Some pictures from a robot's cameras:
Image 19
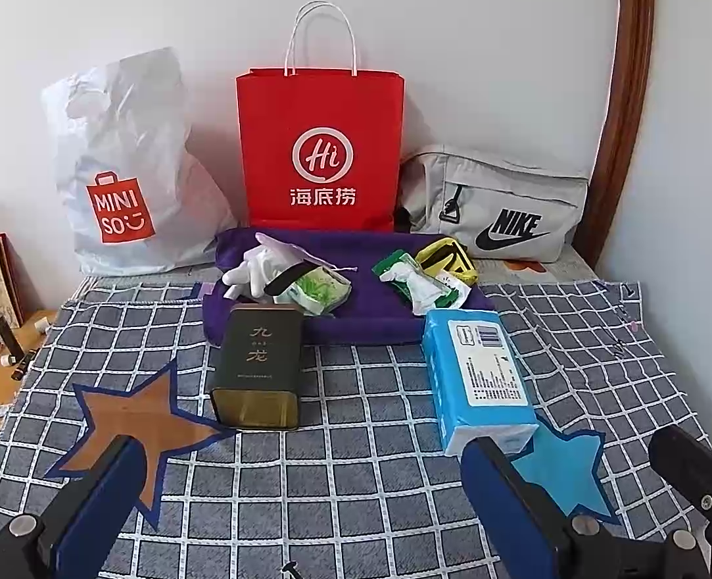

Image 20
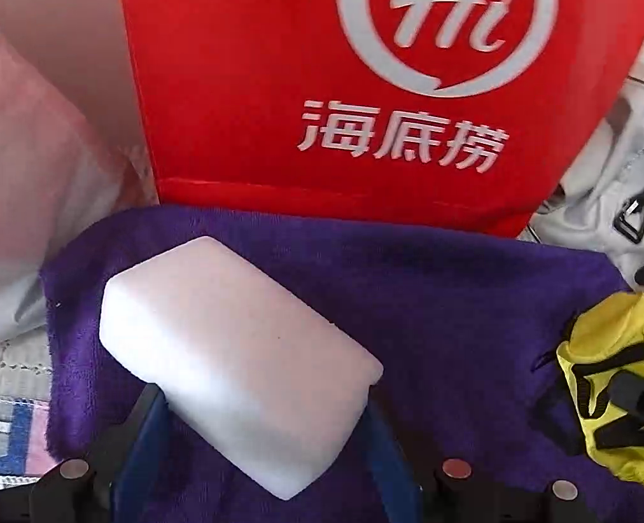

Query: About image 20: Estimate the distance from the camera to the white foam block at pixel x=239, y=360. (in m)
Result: 0.102 metres.
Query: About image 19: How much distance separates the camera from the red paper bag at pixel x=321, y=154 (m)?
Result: 0.554 metres.
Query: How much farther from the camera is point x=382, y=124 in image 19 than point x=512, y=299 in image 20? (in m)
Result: 0.308 metres.
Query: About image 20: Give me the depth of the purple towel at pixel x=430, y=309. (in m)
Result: 0.216 metres.
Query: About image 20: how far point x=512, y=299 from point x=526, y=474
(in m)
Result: 0.109 metres.
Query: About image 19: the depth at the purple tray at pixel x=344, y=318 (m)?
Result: 0.461 metres.
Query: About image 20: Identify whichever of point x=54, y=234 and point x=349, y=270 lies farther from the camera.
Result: Point x=349, y=270.
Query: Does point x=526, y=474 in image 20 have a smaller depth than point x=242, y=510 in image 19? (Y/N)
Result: Y.
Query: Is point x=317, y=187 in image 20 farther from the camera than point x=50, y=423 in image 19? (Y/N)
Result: N.
